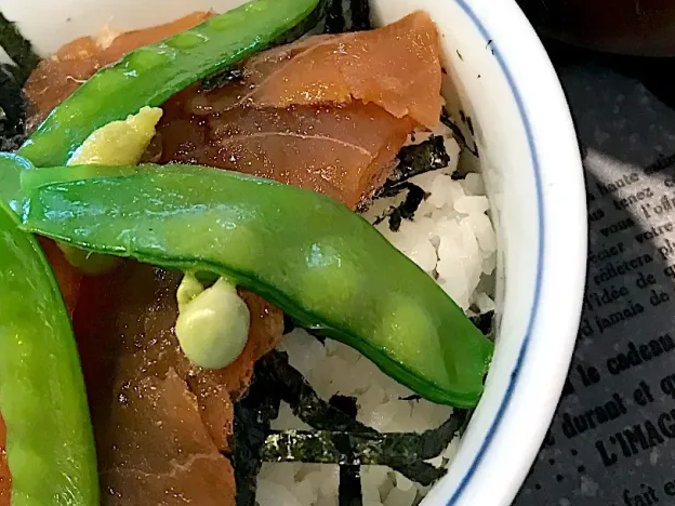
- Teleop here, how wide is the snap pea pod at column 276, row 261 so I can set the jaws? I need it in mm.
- 17 mm
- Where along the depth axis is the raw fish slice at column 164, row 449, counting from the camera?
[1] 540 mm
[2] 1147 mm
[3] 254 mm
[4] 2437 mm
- [3]
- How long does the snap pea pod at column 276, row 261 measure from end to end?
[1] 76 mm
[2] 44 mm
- [1]
